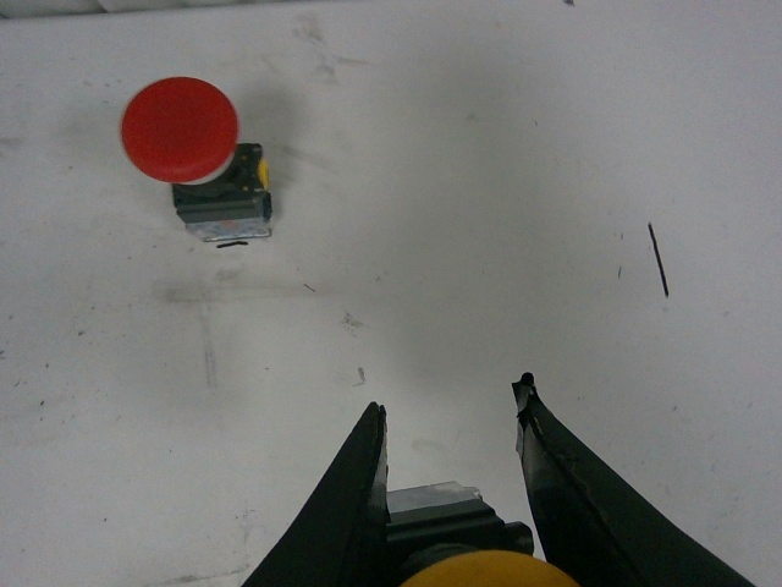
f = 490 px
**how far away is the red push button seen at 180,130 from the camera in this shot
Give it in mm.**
It's 164mm away.

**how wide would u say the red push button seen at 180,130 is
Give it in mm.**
Something like 38mm.

